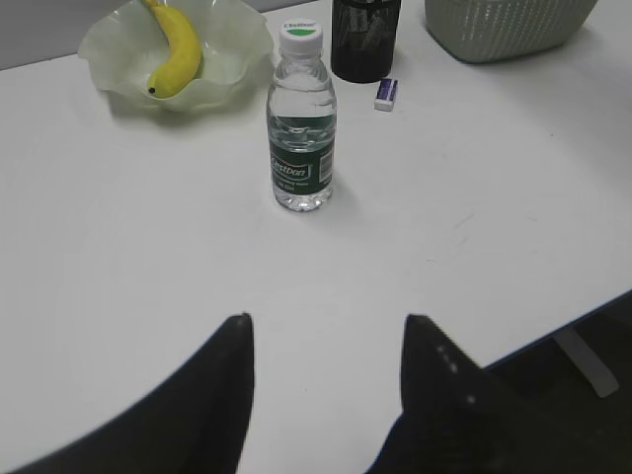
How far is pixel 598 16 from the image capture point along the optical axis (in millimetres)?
701

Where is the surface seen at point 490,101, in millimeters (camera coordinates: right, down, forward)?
(203, -138, 571)

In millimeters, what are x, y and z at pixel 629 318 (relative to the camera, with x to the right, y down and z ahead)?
(757, 240, 1184)

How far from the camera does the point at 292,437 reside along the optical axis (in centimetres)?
33.1

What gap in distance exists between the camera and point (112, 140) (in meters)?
0.518

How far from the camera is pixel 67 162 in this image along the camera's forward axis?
0.496 meters

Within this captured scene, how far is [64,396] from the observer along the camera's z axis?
1.135ft

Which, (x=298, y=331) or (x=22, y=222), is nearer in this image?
(x=298, y=331)

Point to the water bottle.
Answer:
(301, 118)

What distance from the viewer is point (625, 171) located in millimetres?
499

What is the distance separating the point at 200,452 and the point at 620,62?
28.52 inches

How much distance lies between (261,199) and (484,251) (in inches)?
8.29

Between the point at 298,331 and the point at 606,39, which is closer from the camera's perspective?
the point at 298,331

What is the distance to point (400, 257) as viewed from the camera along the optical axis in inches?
16.77

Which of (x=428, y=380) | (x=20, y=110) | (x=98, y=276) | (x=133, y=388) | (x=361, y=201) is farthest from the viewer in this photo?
(x=20, y=110)

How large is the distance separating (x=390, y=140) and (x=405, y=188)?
7.1cm

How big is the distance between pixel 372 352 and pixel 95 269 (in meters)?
0.242

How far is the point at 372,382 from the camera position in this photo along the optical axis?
1.164 feet
